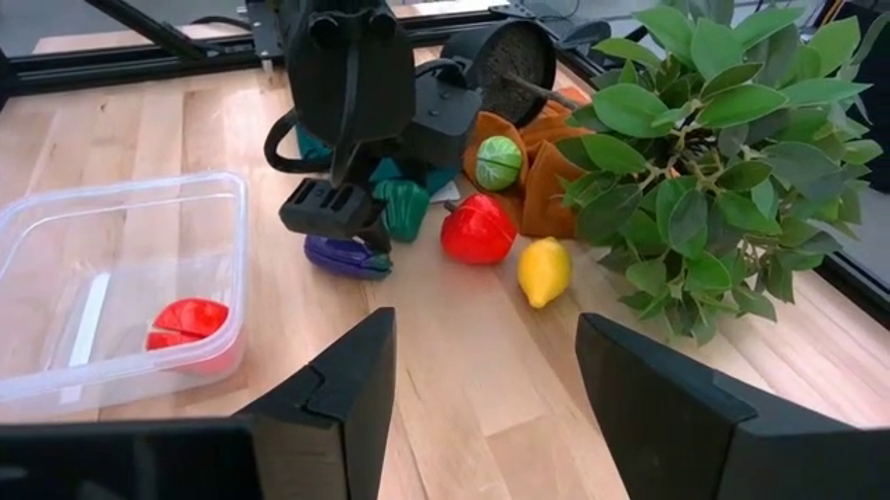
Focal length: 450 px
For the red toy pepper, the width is 6 cm.
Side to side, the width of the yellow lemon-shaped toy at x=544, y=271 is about 5 cm.
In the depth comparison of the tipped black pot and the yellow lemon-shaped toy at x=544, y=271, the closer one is the yellow lemon-shaped toy.
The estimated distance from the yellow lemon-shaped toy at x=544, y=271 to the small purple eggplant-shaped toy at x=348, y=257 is 16 cm.
